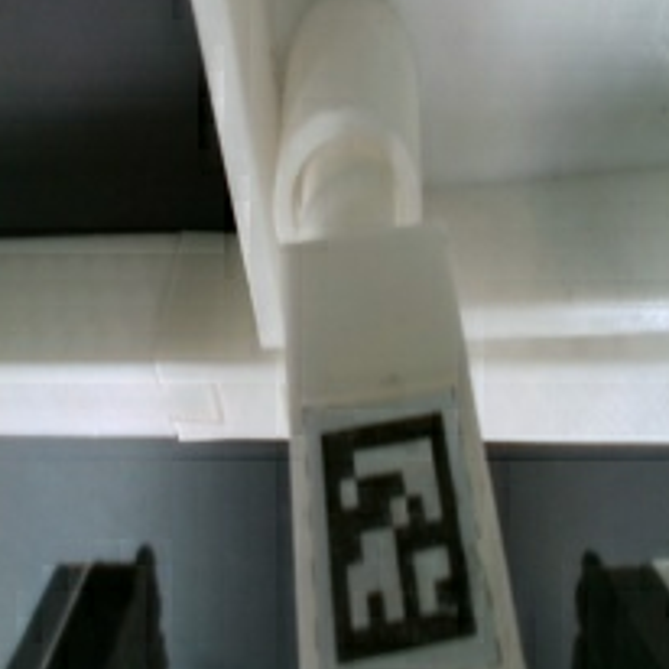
(1) what depth is point (397, 433) at
[1] 8.4 centimeters [2] 5.7 centimeters
Solution: [1] 8.4 centimeters
(2) Please tell me the depth of point (537, 449) as seen from the camera.
[1] 37.1 centimeters [2] 20.5 centimeters
Solution: [2] 20.5 centimeters
(3) What distance is there between point (37, 485) and point (397, 433)?
[1] 13.5 centimeters [2] 21.6 centimeters
Solution: [2] 21.6 centimeters
(4) If I'm looking through this camera, how far away is point (345, 660)?
[1] 7.2 centimeters [2] 4.4 centimeters
Solution: [1] 7.2 centimeters
(5) Which one is more in the foreground, point (274, 1) or point (417, 284)?
[1] point (417, 284) [2] point (274, 1)
Solution: [1] point (417, 284)
(6) Which of these is closer to the viewer: point (212, 638) or point (37, 485)?
[1] point (212, 638) [2] point (37, 485)
Solution: [2] point (37, 485)
(7) What is the direct line distance between point (417, 284) and point (274, 1)?
[1] 11.6 centimeters [2] 6.0 centimeters
Solution: [2] 6.0 centimeters
